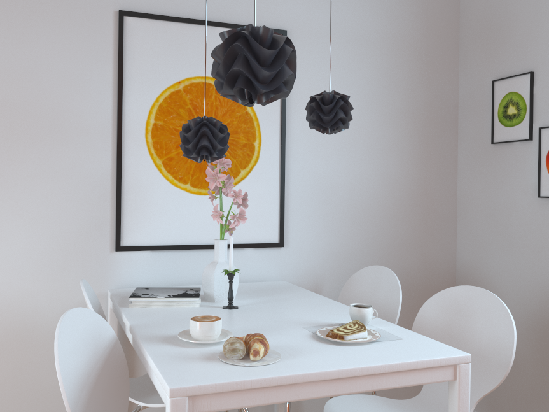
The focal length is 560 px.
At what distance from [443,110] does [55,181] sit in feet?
6.69

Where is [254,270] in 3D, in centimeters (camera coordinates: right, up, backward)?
(-9, -31, -271)

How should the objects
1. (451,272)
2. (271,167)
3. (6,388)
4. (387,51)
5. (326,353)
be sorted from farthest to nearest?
(451,272), (387,51), (271,167), (6,388), (326,353)

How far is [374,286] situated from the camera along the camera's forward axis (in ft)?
8.54

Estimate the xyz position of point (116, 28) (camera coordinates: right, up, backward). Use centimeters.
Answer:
(-69, 77, -242)

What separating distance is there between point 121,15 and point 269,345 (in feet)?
5.26

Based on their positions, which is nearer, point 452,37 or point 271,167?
point 271,167

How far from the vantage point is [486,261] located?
9.70ft

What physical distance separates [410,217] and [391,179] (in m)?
0.23

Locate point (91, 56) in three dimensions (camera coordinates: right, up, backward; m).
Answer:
(-0.79, 0.64, -2.39)

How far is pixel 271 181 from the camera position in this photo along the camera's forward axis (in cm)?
272

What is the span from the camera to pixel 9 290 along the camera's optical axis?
230cm

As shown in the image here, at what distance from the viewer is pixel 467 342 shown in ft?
6.70

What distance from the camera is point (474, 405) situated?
76.1 inches

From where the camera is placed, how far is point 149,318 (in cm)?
190

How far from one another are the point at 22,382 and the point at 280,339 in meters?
1.30

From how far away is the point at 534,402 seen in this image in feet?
8.83

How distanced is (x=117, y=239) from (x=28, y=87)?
74 cm

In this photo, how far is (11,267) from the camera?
2.30 m

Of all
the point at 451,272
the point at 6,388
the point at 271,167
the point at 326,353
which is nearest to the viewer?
the point at 326,353

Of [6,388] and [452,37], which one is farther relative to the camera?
[452,37]

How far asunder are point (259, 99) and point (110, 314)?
45.0 inches

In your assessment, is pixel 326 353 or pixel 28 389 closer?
pixel 326 353
